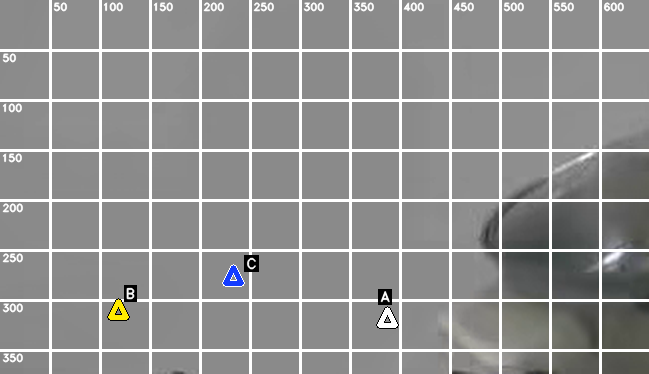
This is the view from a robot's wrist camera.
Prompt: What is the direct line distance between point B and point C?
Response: 11.3 cm.

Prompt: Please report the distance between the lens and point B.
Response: 60.0 cm.

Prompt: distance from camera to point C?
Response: 61.2 cm.

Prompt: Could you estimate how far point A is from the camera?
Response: 63.1 cm.

